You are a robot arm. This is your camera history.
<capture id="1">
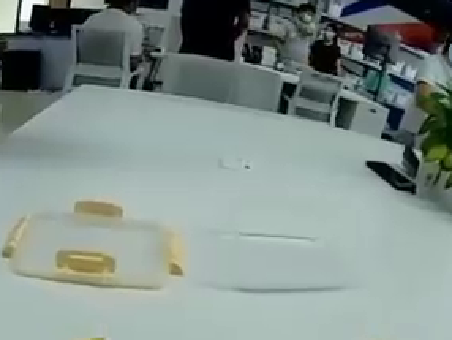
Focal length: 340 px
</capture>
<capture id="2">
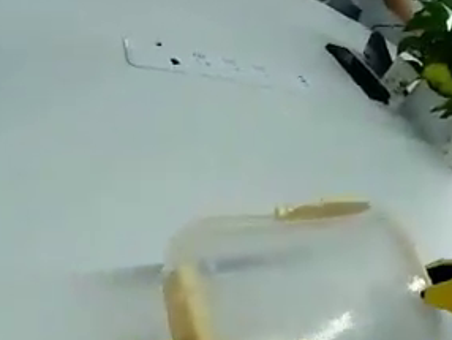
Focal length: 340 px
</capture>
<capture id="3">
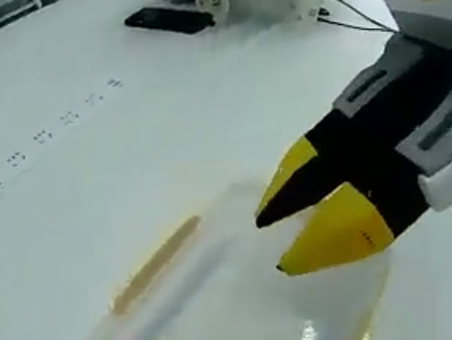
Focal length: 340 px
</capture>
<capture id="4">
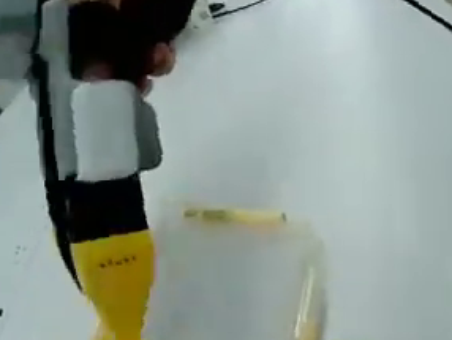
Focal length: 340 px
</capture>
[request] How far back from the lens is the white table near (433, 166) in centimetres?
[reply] ~23.9 centimetres.
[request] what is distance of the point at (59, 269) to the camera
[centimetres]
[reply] ~30.9 centimetres.
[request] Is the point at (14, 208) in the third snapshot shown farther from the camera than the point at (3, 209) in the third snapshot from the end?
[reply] Yes.
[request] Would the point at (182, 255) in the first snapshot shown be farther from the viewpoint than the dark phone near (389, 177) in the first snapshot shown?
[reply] No.
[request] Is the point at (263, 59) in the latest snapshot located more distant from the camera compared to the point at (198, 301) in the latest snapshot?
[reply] Yes.
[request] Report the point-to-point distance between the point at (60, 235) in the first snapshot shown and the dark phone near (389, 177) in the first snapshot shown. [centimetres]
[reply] ~78.0 centimetres.
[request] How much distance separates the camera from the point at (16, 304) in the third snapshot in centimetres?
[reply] ~20.3 centimetres.
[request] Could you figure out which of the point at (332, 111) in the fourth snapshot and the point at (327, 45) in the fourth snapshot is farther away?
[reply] The point at (327, 45) in the fourth snapshot.
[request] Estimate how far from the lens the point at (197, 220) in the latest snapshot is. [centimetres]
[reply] ~29.0 centimetres.
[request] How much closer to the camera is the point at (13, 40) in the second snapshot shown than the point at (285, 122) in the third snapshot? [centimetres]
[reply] 10.5 centimetres.
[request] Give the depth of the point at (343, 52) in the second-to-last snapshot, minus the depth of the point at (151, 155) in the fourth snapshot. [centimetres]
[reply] 39.5 centimetres.
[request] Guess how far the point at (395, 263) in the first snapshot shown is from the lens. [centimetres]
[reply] ~44.6 centimetres.
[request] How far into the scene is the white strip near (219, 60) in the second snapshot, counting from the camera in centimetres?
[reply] ~39.5 centimetres.
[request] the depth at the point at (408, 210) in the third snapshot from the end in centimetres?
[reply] ~38.7 centimetres.
